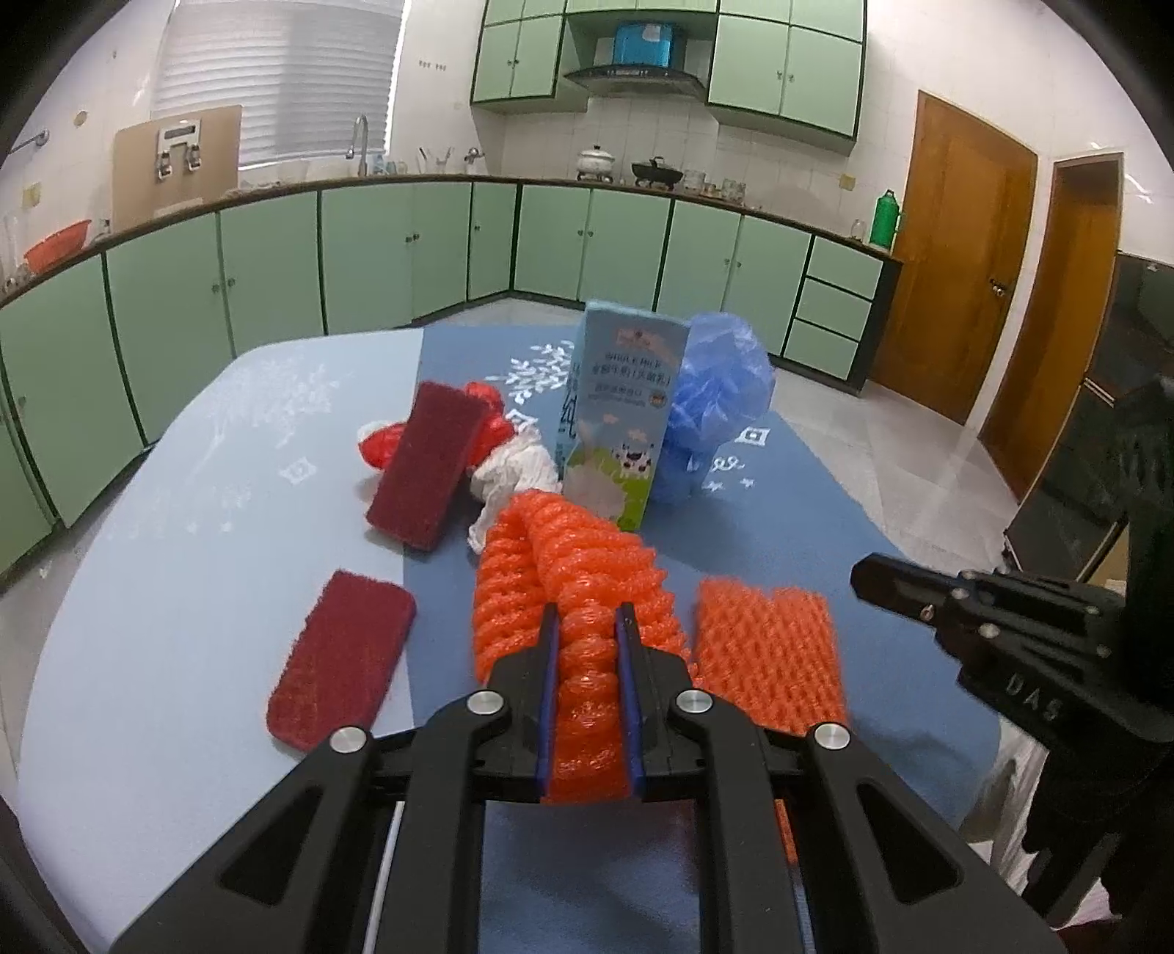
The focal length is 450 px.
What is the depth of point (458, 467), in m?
0.222
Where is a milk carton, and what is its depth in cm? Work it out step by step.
Pixel: (625, 362)
Endpoints: (563, 403), (666, 427)
Apparent size = √((666 - 563)² + (427 - 403)²) = 106 px
True size ≈ 5.3 cm
Distance = focal length · true size / apparent size = 450 · 5.3 / 106 = 22.5 cm
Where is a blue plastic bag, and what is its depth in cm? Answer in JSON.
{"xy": [727, 376], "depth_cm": 21.1}
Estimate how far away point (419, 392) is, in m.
0.228
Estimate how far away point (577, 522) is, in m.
0.140
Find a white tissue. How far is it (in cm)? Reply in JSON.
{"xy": [519, 465], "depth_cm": 20.7}
